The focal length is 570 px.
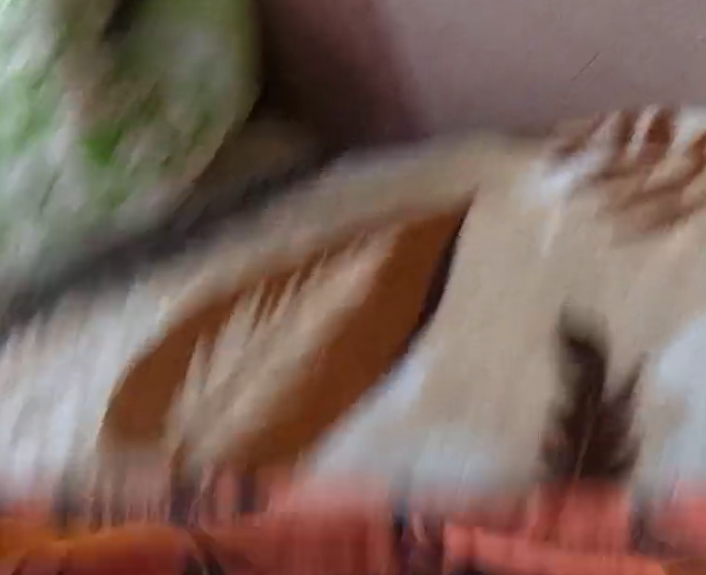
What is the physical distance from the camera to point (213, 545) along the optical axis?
0.407ft

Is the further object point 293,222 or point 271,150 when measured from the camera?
point 271,150

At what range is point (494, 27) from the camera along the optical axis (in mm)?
263

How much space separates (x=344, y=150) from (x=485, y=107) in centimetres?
8.1

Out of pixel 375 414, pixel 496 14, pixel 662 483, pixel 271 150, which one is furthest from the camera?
pixel 271 150

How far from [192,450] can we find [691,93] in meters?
0.280

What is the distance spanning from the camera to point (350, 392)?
0.180 metres

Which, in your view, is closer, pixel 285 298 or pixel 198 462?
pixel 198 462

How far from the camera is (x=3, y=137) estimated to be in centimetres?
21.7

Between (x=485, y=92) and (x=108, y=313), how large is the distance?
21.5 centimetres

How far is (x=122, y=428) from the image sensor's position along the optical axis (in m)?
0.201

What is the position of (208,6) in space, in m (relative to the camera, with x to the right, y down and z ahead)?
(-0.077, -0.159, 0.280)

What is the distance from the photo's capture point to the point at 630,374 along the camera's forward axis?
15.2 centimetres

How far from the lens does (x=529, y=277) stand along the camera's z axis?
19.3 centimetres

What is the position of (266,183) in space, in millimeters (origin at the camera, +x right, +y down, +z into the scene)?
(-45, -57, 301)

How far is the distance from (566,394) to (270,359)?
0.338 feet

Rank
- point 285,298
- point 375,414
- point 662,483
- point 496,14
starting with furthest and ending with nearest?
point 496,14, point 285,298, point 375,414, point 662,483

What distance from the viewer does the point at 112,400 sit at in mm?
213

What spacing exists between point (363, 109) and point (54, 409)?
0.730 feet

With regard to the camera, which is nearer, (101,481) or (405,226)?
(101,481)

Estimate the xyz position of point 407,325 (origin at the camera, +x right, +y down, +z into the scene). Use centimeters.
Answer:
(1.9, 1.3, 19.3)

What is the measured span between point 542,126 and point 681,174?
8.6cm

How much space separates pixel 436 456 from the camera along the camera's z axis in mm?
153
